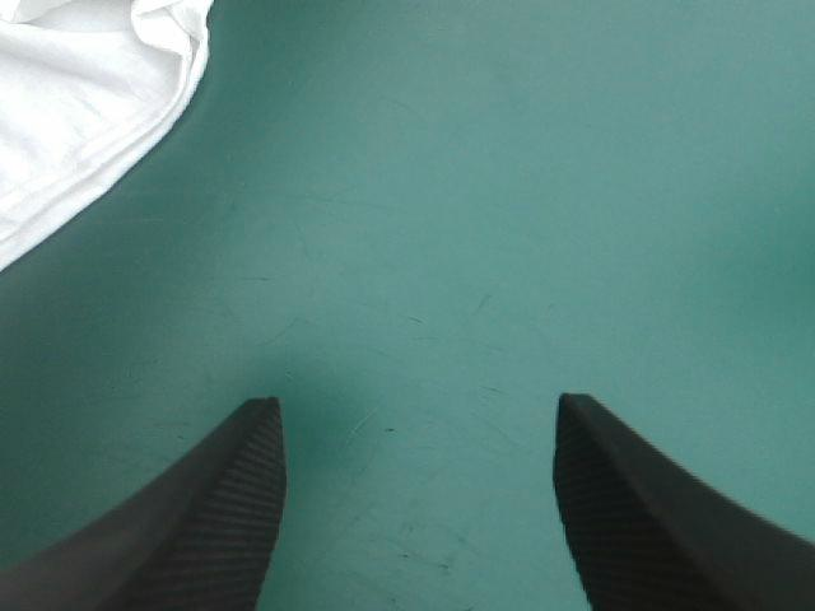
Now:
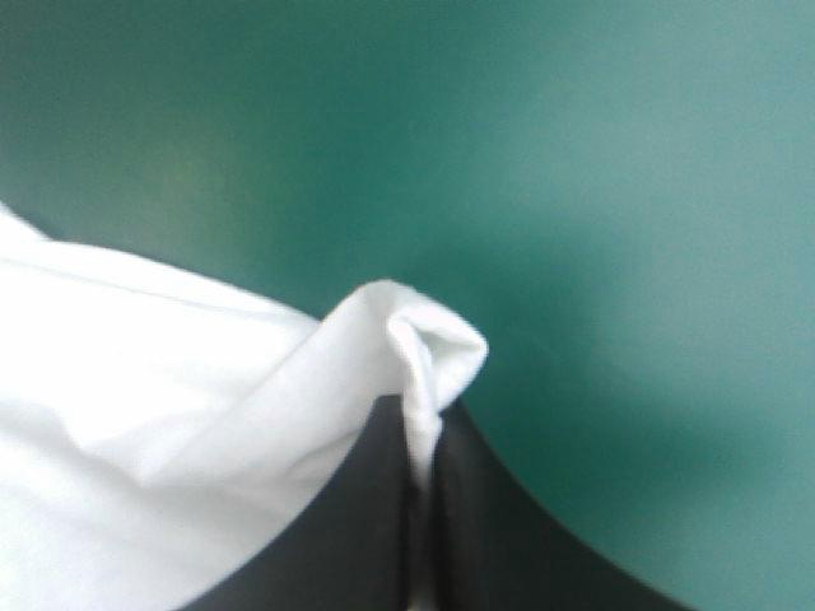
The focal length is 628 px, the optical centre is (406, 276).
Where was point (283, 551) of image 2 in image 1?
on the gripper
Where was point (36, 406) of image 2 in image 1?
out of view
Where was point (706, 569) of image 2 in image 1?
[321, 78]
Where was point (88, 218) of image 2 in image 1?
out of view
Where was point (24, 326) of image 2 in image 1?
out of view
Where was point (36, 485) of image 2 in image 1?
out of view
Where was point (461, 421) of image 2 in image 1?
on the gripper
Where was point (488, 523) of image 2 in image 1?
on the gripper
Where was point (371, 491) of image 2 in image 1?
on the gripper
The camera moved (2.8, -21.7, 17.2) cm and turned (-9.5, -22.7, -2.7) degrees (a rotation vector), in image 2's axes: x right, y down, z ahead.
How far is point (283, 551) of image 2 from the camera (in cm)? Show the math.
Match in image 1: it moves with the camera, so can't triangulate
Depth ≈ 7.1 cm
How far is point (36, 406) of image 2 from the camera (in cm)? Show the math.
Match in image 1: out of view, so can't triangulate
Depth ≈ 15.6 cm
